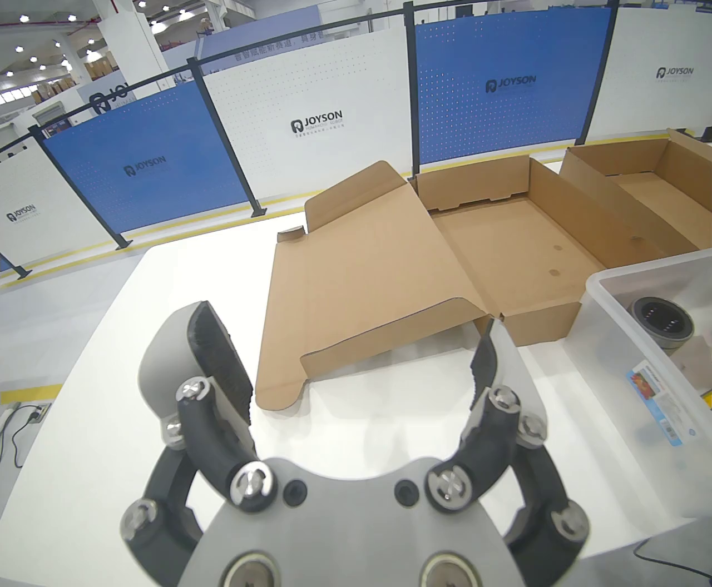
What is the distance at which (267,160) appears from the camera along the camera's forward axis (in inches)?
88.57

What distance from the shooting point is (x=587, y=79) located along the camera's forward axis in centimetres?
185.0

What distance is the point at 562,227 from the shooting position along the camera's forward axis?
16.04 inches

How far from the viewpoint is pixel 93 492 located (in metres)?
0.267

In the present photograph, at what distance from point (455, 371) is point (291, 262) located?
1.016 ft

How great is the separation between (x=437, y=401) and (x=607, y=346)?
15.7cm

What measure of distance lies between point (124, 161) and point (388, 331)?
303.0 cm

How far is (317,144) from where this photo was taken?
7.153ft

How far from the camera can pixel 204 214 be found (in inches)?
101.54

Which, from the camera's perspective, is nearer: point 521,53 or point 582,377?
point 582,377

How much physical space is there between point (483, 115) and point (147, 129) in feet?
8.832

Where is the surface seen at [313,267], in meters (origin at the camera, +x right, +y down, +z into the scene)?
(-0.059, -0.060, 0.423)

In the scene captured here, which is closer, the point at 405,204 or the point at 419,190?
the point at 405,204

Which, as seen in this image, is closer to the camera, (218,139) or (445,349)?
(445,349)

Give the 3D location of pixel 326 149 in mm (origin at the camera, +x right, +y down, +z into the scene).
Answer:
(-202, -1318, 2209)

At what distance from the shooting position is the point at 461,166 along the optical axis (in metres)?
0.449

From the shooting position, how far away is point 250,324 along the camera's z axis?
39.1 centimetres

